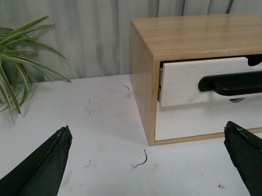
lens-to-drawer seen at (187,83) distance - 31.0 cm.
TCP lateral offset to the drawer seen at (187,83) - Right: 9.3 cm.
